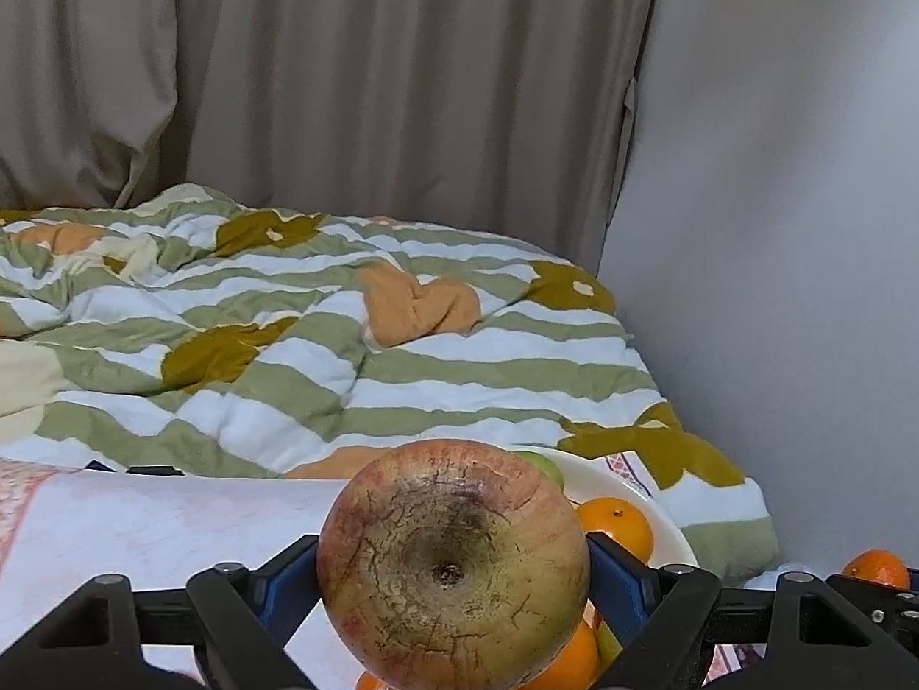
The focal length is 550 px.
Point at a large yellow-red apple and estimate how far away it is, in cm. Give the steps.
Pixel: (453, 562)
Edges: (316, 567), (588, 567)
Span in pixels = 588 - 316 = 272 px
Real span ≈ 6.5 cm
Distance from the camera = focal length * real span / span in pixels = 550 * 6.5 / 272 = 13.1 cm
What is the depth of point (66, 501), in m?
0.306
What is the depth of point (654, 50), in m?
1.010
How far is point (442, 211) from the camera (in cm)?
137.9
